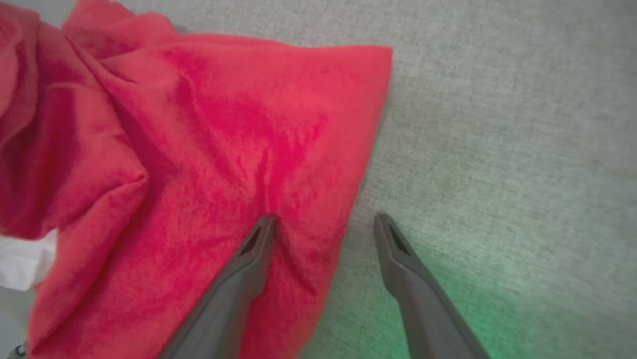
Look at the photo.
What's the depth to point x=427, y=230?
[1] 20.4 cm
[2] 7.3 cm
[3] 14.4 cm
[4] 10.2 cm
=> [4] 10.2 cm
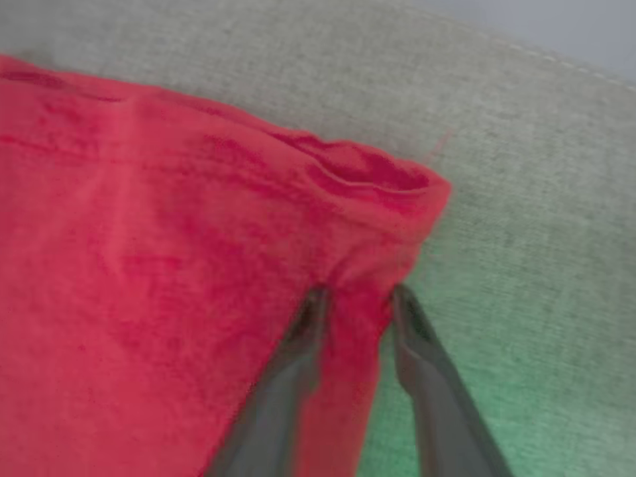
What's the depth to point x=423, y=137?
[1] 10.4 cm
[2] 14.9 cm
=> [1] 10.4 cm
